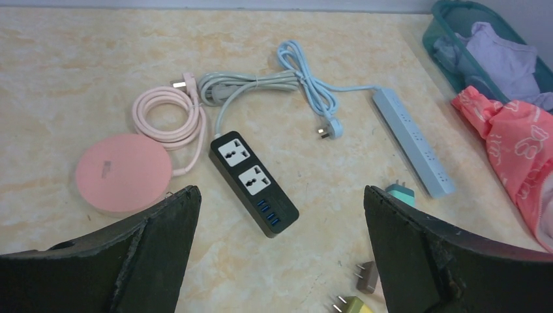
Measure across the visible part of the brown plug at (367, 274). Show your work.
Physical span ≈ 4.1 cm
Opposite edges: (367, 262), (367, 293)
Span in pixels = 293 - 262 = 31 px
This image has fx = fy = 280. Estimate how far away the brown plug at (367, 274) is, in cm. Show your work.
Depth = focal length * physical span / span in pixels = 280 * 4.1 / 31 = 37.0 cm
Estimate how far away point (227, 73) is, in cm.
45.8
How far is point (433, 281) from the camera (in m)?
0.082
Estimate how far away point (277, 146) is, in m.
0.464
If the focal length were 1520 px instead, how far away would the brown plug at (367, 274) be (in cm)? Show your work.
Depth = focal length * physical span / span in pixels = 1520 * 4.1 / 31 = 201.0 cm
